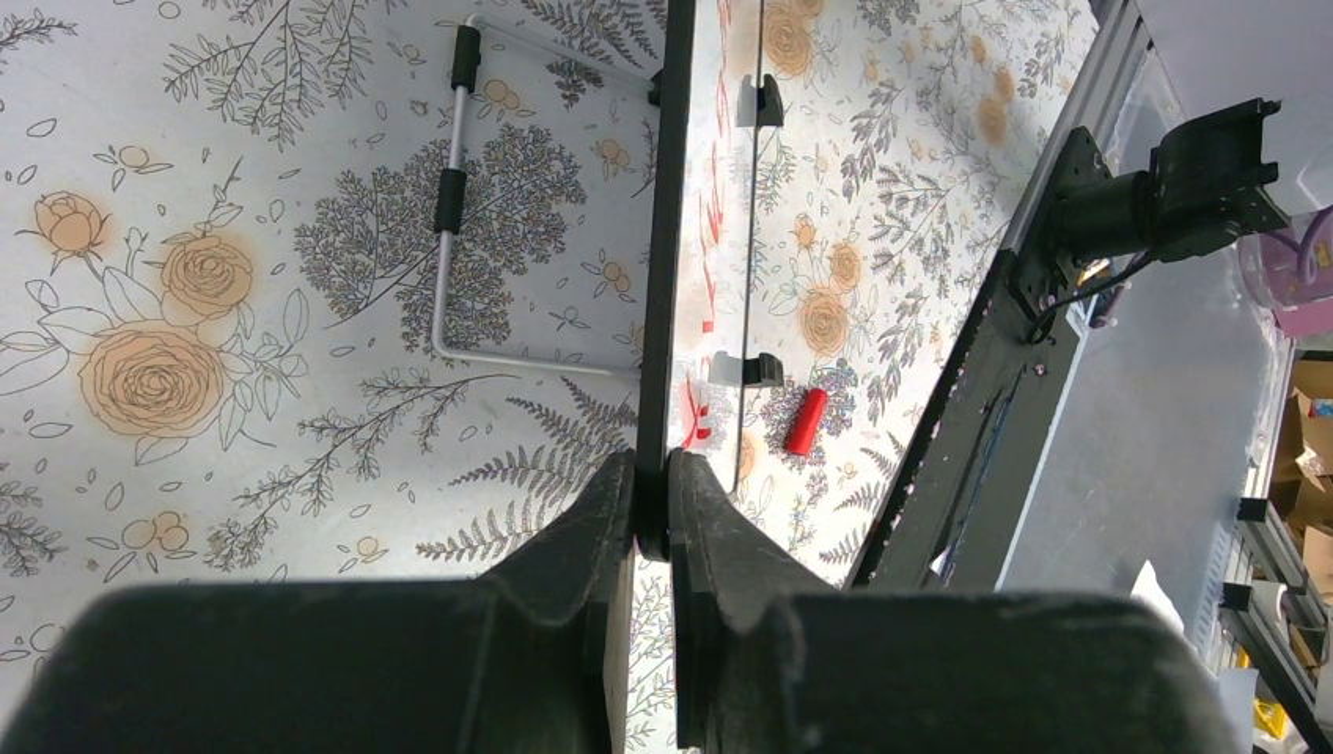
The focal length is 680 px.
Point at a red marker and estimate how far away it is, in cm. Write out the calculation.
Location: (816, 399)
Edges: (795, 452), (818, 389)
Span in the image = √((818 - 795)² + (452 - 389)²) = 67 px
Actual span ≈ 4.0 cm
Distance = focal length · actual span / span in the image = 680 · 4.0 / 67 = 40.6 cm
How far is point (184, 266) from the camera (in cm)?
23.5
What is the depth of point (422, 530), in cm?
27.5
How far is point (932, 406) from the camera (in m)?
0.468
